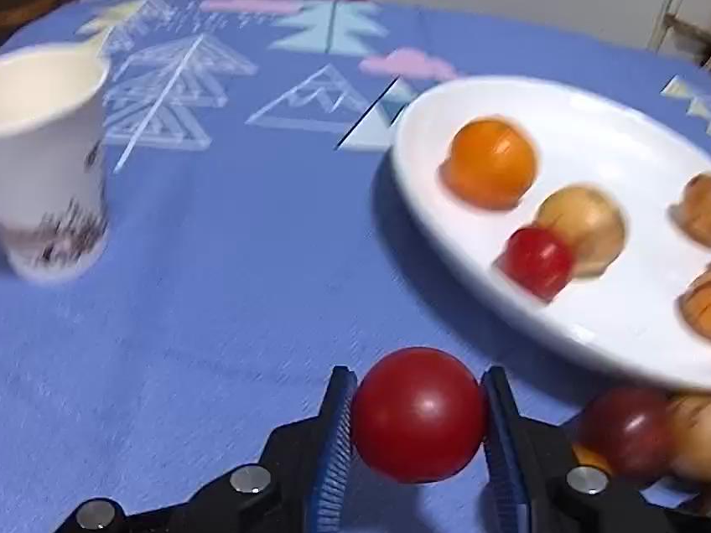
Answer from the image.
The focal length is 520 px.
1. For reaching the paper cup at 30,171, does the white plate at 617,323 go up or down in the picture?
up
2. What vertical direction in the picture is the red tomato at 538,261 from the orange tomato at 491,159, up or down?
down
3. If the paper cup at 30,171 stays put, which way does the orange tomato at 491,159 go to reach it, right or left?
left
